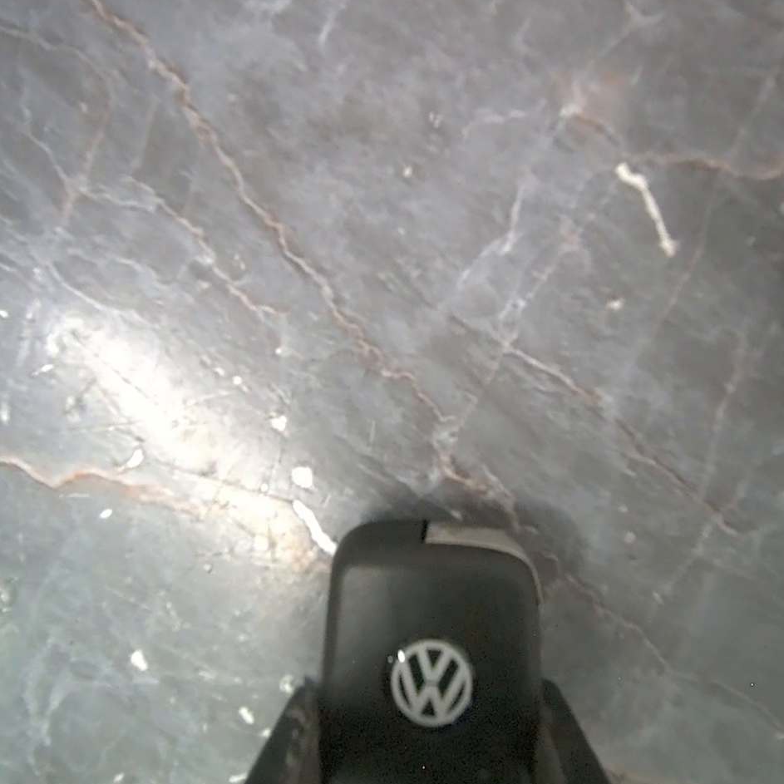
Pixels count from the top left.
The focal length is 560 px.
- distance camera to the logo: 8.0 cm
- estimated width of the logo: 1.2 cm
